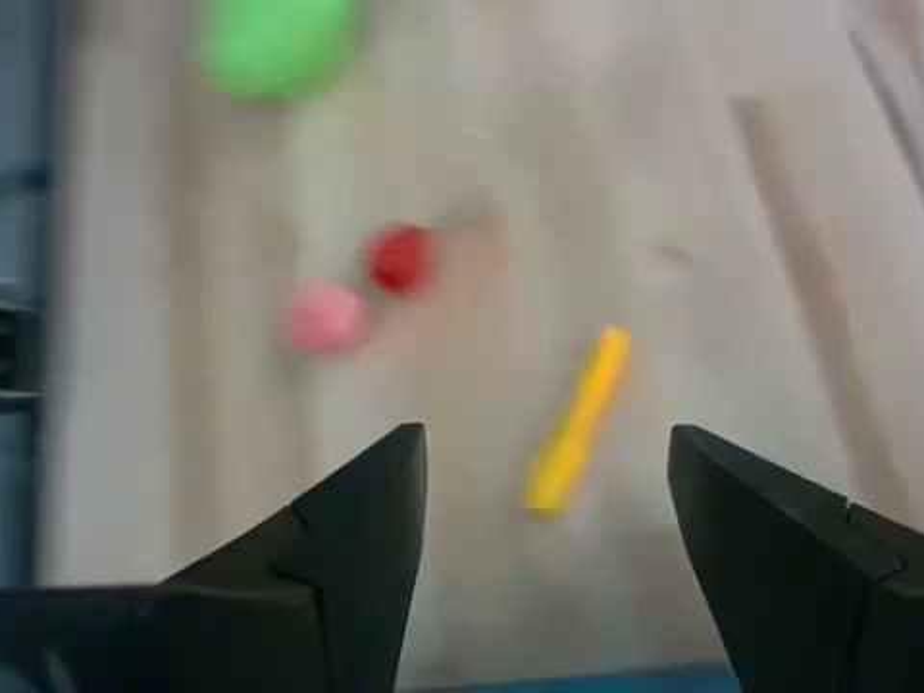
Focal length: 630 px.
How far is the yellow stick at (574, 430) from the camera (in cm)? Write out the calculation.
Physical size: about 6.5 cm
Endpoints: (537, 510), (623, 329)
Size in the image = sqrt((623 - 537)^2 + (510 - 329)^2) = 200 px
Depth = focal length * physical size / size in the image = 630 * 6.5 / 200 = 20.5 cm
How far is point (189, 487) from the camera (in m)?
0.26
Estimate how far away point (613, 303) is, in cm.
21.7
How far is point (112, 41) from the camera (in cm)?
35.3
